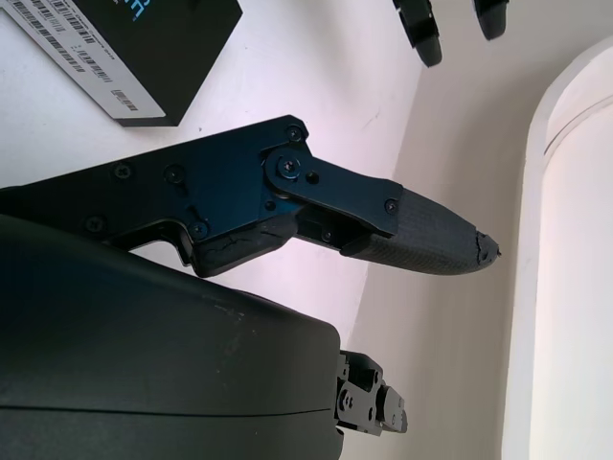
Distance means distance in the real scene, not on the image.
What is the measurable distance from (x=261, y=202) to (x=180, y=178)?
1.8 centimetres

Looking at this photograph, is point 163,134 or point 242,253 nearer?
point 242,253

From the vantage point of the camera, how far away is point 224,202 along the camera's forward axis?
81 mm

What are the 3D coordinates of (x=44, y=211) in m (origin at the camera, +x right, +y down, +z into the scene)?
(-0.049, -0.004, 0.068)

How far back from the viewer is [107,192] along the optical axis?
7.3cm

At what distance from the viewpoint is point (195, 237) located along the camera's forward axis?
0.077m

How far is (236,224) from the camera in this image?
8.1 cm

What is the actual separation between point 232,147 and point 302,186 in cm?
1.8

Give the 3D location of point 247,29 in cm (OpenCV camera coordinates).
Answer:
(-4.8, -14.4, 26.8)

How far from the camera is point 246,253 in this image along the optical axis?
8.5cm

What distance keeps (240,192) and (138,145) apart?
0.503 ft

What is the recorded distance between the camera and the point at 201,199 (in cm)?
7.9

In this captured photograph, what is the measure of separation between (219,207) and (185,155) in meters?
0.013

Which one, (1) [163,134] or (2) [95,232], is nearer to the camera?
(2) [95,232]

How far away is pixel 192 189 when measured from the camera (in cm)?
7.9

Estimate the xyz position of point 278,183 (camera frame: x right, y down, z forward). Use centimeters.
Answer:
(-0.8, -1.1, 8.4)

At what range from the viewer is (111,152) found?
19.5 cm

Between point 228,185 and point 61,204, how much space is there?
0.103 ft

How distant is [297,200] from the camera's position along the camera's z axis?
0.289 feet
